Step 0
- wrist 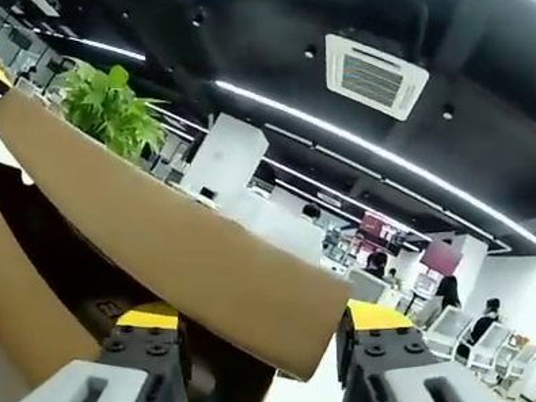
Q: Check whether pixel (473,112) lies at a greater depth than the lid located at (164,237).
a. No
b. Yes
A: b.
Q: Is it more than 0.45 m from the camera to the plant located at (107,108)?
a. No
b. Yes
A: b.
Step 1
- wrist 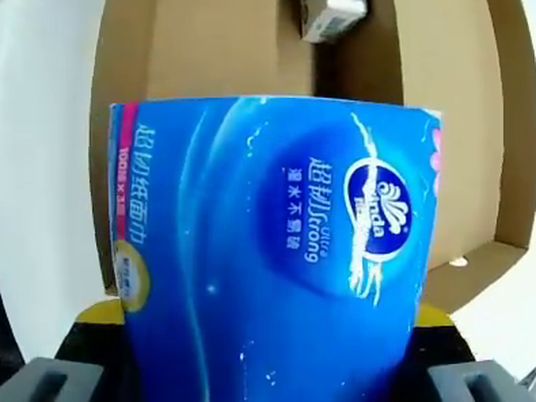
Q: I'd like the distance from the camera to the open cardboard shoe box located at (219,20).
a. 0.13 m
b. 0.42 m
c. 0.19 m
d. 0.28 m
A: c.
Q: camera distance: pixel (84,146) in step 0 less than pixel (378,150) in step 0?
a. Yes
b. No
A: a.
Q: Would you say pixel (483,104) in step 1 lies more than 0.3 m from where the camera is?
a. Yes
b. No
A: b.
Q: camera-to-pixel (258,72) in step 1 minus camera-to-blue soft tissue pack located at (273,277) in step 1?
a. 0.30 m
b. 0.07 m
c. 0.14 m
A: c.
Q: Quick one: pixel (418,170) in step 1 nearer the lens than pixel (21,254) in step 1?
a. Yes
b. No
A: a.
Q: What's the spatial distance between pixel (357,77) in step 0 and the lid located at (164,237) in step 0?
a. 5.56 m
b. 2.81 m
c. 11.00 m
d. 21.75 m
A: b.
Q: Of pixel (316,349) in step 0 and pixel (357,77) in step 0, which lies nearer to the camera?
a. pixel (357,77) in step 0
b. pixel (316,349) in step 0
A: b.
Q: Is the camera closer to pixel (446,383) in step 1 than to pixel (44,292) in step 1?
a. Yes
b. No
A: a.
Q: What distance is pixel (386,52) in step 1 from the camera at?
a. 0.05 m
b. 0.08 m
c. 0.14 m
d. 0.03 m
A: c.
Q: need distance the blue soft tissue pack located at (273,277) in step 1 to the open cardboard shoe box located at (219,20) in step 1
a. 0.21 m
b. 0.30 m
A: a.
